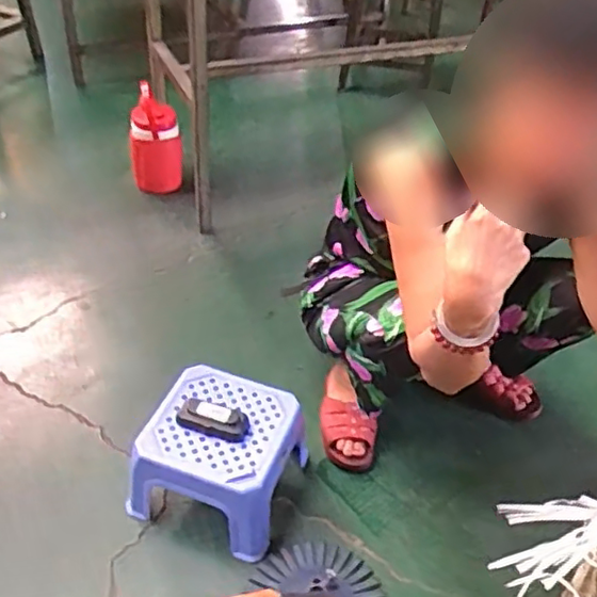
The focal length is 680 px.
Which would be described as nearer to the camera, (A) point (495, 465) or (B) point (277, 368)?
(A) point (495, 465)

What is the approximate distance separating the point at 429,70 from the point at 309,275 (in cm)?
147.5

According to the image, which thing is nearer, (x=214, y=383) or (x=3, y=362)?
(x=214, y=383)

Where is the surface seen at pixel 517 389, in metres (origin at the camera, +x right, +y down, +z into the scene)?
(0.427, 0.178, 1.317)

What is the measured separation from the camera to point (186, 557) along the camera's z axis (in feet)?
3.457

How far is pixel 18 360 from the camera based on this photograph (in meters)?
1.369

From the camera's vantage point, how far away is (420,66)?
7.848 feet

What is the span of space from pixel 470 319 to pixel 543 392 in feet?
2.288

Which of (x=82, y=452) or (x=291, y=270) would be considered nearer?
(x=82, y=452)

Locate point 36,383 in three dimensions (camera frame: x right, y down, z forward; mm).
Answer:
(-503, 163, 1306)

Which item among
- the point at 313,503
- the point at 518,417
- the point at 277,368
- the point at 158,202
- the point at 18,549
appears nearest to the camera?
the point at 18,549

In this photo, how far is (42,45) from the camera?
2.192 metres

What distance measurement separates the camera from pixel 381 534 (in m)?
1.117

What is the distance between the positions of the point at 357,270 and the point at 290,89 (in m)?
1.405

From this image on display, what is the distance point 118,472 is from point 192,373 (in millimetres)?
216

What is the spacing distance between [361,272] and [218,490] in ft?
1.444

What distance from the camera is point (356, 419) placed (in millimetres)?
1242

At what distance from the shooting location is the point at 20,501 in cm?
109.5

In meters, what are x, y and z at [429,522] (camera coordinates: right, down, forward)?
(0.220, 0.378, 1.135)

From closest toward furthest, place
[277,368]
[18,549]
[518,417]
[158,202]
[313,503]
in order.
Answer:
[18,549]
[313,503]
[518,417]
[277,368]
[158,202]

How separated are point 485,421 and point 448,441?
85 millimetres

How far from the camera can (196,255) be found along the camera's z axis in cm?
161.3

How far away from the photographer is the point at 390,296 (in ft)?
3.257
